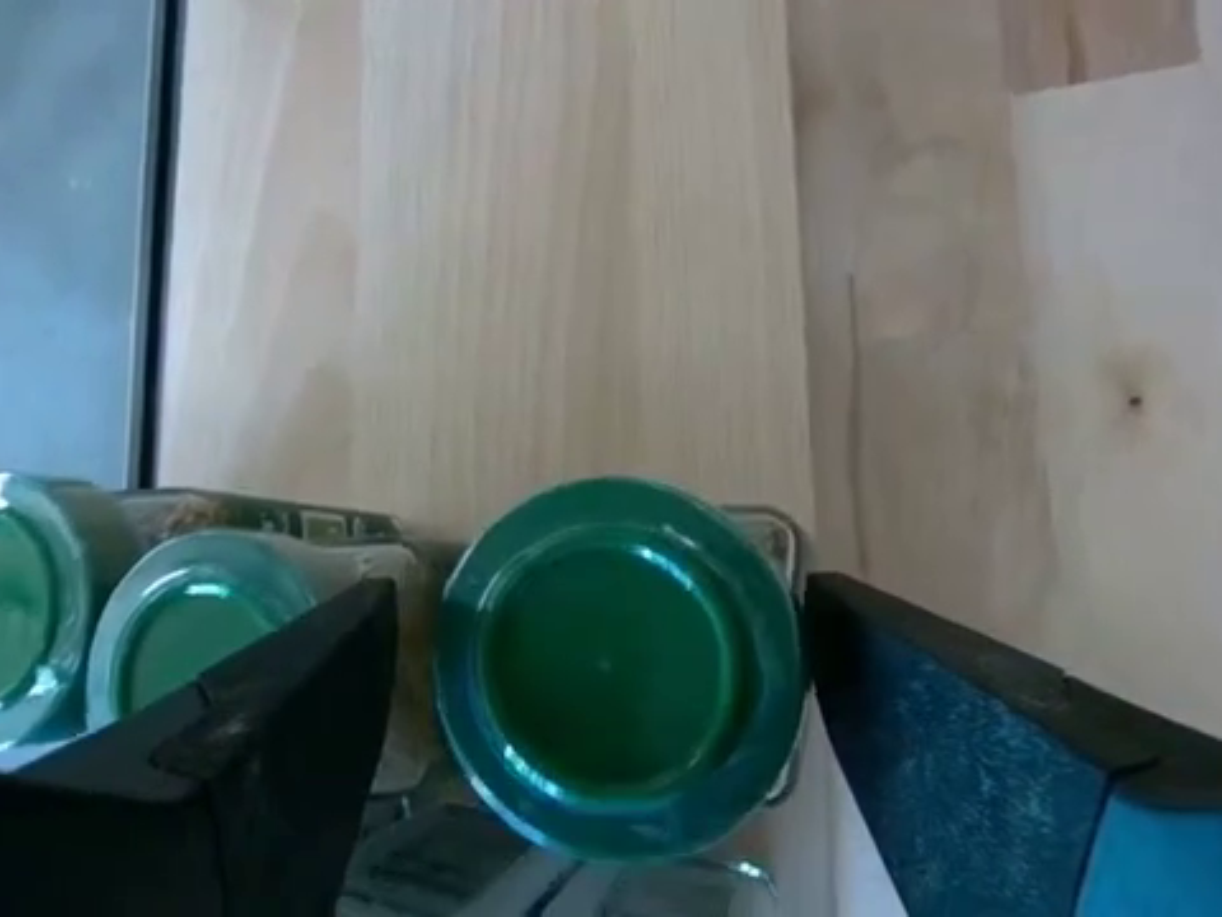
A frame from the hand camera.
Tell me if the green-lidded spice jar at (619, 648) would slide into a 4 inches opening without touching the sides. Yes
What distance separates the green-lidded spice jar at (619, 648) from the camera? 0.095 metres
